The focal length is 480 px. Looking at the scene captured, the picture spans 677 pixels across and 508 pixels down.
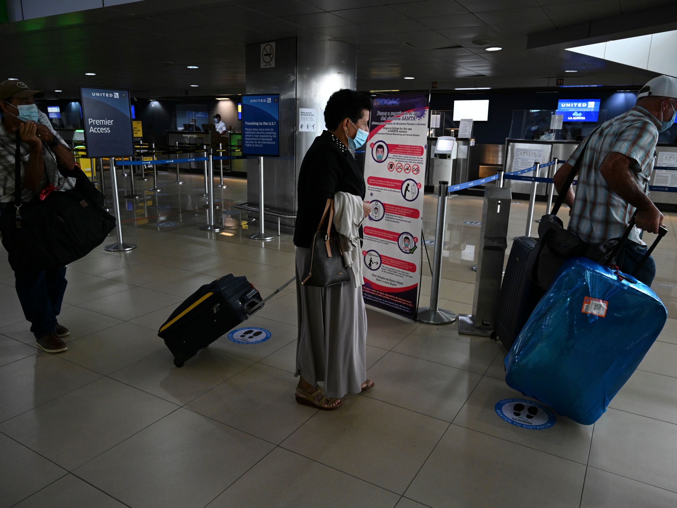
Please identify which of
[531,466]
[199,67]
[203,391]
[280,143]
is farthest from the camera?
[199,67]

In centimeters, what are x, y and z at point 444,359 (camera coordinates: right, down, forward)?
(72, 71, 325)

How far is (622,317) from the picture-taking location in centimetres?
217

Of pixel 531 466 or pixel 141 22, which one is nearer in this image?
pixel 531 466

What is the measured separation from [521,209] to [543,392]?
8196 millimetres

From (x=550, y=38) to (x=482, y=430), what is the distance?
5919 mm

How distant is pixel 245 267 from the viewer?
5.32 meters

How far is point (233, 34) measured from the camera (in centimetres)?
683

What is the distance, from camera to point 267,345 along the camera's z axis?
340 centimetres

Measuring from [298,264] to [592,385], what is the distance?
1548mm

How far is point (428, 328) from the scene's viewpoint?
3.78 meters

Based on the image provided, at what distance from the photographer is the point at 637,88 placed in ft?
38.7

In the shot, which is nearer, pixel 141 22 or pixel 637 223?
pixel 637 223

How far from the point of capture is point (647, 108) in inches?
98.0

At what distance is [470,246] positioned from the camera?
6625mm

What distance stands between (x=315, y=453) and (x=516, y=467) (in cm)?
92

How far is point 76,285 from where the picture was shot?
4531 millimetres

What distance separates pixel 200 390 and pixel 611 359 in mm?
2174

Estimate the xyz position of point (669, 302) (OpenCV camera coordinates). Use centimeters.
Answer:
(311, 46, 451)

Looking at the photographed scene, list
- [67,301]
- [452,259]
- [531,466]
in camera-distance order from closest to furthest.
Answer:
[531,466], [67,301], [452,259]

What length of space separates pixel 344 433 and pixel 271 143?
499 cm

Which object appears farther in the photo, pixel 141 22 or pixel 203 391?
pixel 141 22

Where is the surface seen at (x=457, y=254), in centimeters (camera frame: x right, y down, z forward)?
(156, 0, 623)
